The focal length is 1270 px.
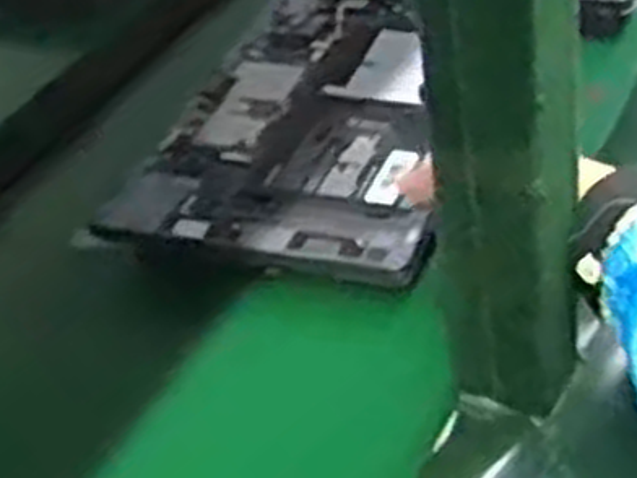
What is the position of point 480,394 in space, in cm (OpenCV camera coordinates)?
(6.8, 6.5, 52.7)

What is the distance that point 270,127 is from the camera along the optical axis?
695mm

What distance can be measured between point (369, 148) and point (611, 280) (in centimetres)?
22.5

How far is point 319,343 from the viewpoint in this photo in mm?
686

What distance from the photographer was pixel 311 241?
0.613 metres

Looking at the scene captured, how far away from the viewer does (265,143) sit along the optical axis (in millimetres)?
684

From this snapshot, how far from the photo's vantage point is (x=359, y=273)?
0.588m

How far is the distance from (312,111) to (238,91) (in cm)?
4.8

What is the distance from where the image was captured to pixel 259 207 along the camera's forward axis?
64.5cm

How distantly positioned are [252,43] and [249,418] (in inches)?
9.03

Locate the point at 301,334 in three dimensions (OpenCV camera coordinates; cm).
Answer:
(-0.8, 5.1, 68.7)

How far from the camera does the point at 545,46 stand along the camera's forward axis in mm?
411

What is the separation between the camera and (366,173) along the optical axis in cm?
65.5

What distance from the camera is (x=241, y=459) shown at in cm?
69.0

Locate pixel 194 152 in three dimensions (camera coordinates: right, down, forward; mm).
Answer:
(-64, -46, 679)

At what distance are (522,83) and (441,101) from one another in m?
0.033

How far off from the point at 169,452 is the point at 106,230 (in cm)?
12.8

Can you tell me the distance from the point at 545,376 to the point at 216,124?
0.881ft
